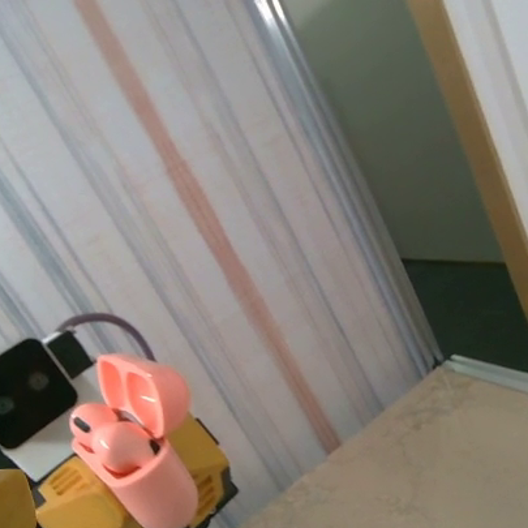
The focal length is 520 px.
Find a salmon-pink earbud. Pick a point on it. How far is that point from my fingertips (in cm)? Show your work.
Where the fingertips would meet: at (288, 494), depth ≈ 9.4 cm
Salmon-pink earbud: at (121, 443), depth ≈ 15.4 cm
Ahead = object depth − fingertip depth = 15.4 − 9.4 = 6.0 cm
Right of the fingertips ≈ -5.0 cm
Down from the fingertips ≈ 0.6 cm
Straight-line distance = √(ahead² + right² + down²) = √(6.0² + (-5.0)² + 0.6²) = 7.8 cm
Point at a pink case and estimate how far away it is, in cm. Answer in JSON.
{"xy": [159, 494], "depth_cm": 15.3}
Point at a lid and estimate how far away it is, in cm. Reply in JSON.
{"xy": [141, 387], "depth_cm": 16.3}
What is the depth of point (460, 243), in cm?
325.3
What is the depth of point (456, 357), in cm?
94.4
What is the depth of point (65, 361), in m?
0.259
